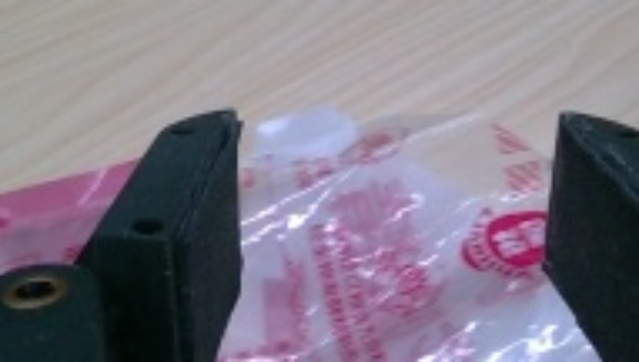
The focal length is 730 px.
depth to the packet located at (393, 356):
172 millimetres
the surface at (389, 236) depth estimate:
192 millimetres
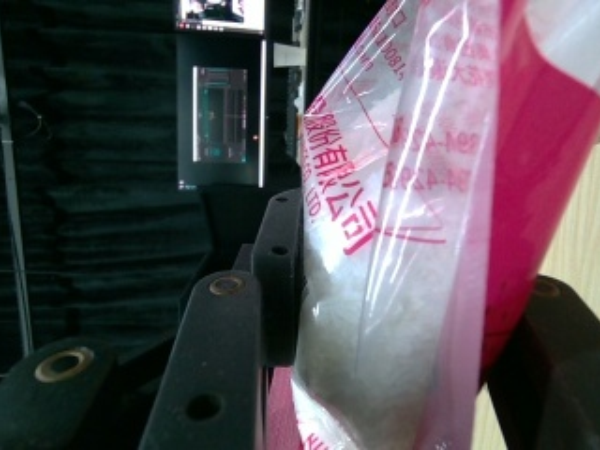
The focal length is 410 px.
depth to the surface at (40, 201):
1979 millimetres
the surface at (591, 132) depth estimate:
58 millimetres
